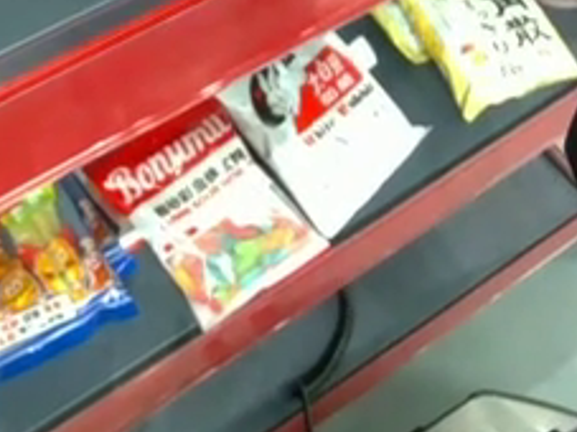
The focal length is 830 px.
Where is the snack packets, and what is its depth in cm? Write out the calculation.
Pixel: (217, 199)
Edges: (154, 247), (258, 166)
Apparent span = sqrt((258 - 154)^2 + (247 - 166)^2) = 132 px
Physical span ≈ 10.9 cm
Depth = focal length * physical span / apparent span = 830 * 10.9 / 132 = 68.5 cm
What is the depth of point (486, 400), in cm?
93.9
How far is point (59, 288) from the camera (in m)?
0.64
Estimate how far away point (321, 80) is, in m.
0.72
